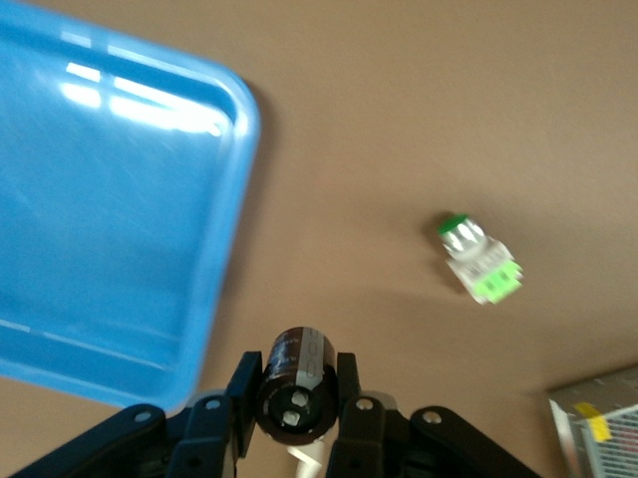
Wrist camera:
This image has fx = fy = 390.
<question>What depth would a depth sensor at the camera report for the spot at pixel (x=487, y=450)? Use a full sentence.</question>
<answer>Along the camera's viewing axis, the spot at pixel (x=487, y=450) is 9.6 centimetres out.</answer>
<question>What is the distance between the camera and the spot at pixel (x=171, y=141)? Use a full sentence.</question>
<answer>The distance from the camera to the spot at pixel (x=171, y=141) is 28.2 centimetres.</answer>
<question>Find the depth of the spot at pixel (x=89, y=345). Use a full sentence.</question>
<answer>Measured from the camera, the spot at pixel (x=89, y=345) is 31.6 centimetres away.</answer>
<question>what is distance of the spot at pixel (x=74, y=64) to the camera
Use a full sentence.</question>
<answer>The camera sees the spot at pixel (x=74, y=64) at a depth of 27.0 centimetres.</answer>
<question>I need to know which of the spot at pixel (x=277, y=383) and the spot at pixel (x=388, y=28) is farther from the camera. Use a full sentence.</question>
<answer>As for the spot at pixel (x=277, y=383) and the spot at pixel (x=388, y=28), the farther away is the spot at pixel (x=388, y=28).</answer>
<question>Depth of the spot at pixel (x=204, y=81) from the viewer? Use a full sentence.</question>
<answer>The spot at pixel (x=204, y=81) is at a depth of 24.8 centimetres.</answer>
